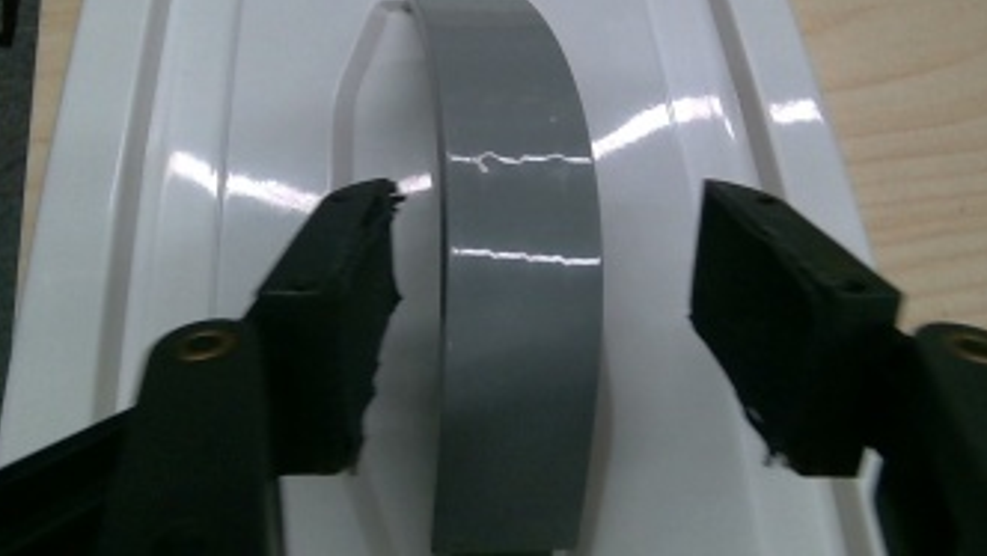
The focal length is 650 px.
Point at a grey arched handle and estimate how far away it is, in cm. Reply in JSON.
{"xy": [524, 266], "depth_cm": 9.7}
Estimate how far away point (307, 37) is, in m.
0.161
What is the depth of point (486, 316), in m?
0.096
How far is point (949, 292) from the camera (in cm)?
14.5
